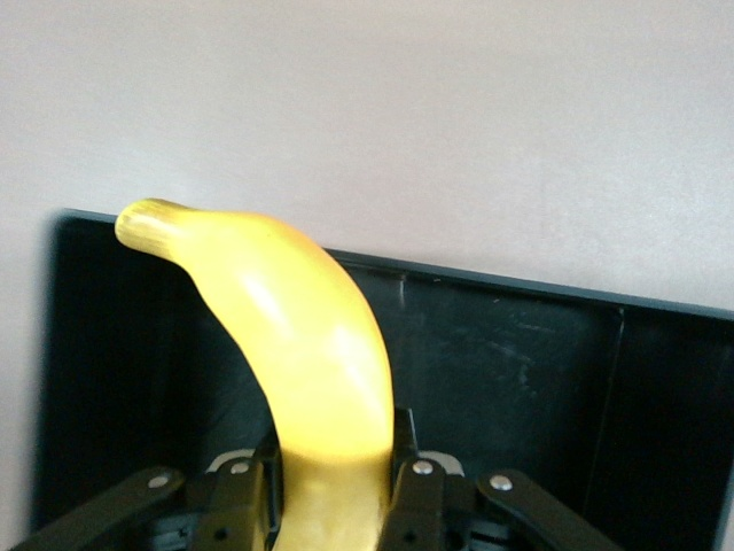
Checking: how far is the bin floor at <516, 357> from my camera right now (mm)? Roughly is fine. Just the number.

291

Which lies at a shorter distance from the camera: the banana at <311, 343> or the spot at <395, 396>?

banana at <311, 343>

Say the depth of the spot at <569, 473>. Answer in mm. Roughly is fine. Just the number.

294

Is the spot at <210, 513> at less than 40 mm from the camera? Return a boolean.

false

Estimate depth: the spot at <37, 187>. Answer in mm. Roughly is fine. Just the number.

312

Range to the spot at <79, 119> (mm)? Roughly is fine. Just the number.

305

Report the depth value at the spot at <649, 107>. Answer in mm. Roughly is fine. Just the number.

273

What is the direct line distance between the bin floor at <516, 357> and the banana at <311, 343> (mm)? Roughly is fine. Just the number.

211

